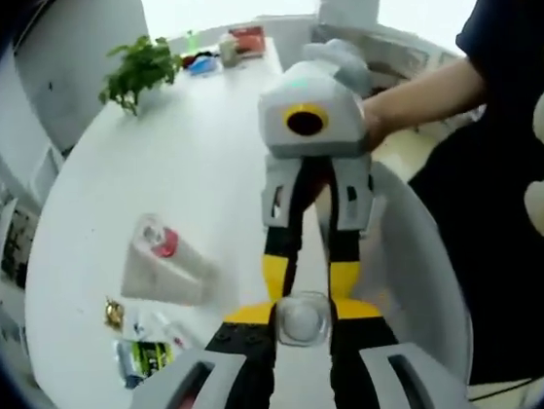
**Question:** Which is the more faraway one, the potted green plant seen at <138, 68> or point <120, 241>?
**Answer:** Probably the potted green plant seen at <138, 68>.

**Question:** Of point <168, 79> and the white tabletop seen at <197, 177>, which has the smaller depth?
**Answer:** The closer one is the white tabletop seen at <197, 177>.

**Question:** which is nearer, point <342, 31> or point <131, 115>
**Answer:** It looks like point <131, 115> is nearer.

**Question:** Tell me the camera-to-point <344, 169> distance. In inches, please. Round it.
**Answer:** Estimated at 6 inches.

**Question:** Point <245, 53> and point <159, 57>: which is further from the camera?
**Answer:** Point <245, 53> is deeper.

